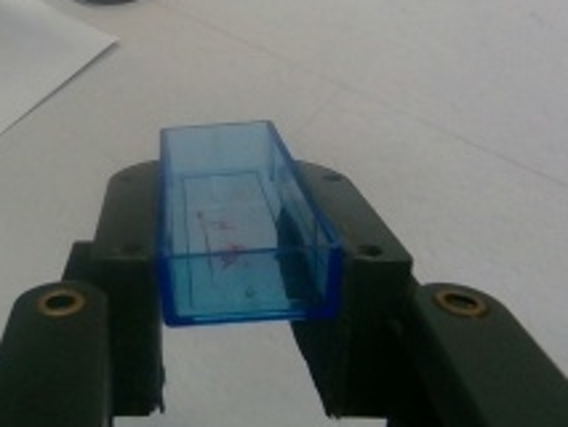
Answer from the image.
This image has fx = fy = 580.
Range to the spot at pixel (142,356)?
7.7 centimetres or so.

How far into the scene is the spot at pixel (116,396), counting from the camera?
Maybe 7.7 centimetres.

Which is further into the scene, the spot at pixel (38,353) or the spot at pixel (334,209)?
The spot at pixel (334,209) is the farther one.

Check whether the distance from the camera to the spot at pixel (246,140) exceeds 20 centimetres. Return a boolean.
false

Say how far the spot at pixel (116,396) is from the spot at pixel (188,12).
25.6 centimetres or so.

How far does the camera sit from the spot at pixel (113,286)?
7.5 centimetres from the camera.

